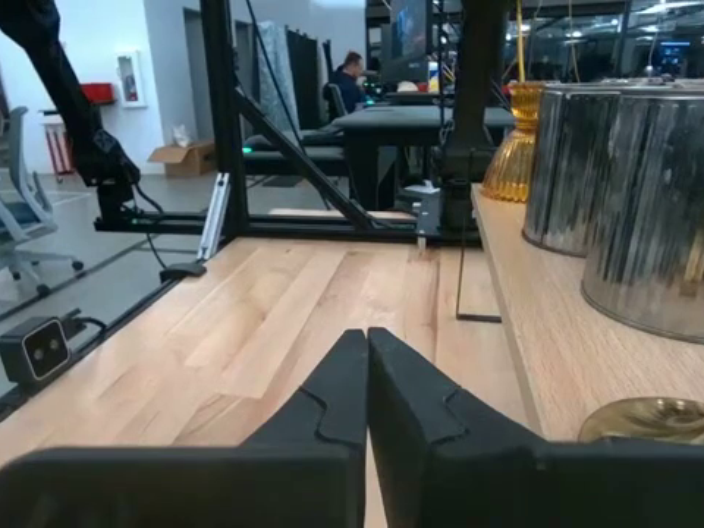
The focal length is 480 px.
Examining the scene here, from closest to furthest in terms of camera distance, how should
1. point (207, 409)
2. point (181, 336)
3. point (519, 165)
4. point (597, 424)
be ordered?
point (597, 424) → point (207, 409) → point (519, 165) → point (181, 336)

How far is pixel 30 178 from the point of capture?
2739 mm

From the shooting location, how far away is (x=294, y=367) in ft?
1.429

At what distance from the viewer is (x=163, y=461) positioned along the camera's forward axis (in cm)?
3.3

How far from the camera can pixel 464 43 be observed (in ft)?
1.956

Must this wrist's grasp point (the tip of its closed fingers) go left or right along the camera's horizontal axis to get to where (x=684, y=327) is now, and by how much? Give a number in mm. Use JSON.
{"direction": "right", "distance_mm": 127}

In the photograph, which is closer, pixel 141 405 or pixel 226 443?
pixel 226 443

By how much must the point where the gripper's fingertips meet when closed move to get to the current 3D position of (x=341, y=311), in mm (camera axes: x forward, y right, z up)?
(432, -17, -35)

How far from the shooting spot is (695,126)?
7.01 inches

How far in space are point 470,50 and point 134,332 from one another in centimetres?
51.9

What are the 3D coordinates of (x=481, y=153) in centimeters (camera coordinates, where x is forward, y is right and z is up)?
(67.0, 17.8, 15.3)

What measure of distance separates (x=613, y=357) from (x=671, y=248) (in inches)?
1.92

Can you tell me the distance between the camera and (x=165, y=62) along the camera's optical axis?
17.013 feet

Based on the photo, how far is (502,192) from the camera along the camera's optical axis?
0.412 meters

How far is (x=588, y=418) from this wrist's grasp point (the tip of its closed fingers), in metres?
0.085

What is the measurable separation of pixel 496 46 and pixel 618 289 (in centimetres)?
47.5

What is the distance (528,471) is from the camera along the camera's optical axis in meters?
0.040

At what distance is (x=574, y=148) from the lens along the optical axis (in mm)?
268

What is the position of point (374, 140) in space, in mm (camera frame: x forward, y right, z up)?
(1200, 55, 310)

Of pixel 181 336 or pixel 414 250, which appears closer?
pixel 181 336

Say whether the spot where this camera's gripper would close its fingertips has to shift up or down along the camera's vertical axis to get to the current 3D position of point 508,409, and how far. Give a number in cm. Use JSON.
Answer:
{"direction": "down", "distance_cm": 9.6}

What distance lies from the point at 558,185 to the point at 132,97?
571.8 cm

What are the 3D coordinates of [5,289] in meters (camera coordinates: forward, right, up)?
(2.705, -2.081, -0.154)

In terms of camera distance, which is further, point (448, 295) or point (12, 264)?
point (12, 264)

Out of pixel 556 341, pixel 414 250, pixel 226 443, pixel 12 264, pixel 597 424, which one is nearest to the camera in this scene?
pixel 597 424

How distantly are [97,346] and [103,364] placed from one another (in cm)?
4.1

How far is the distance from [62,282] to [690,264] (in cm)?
326.2
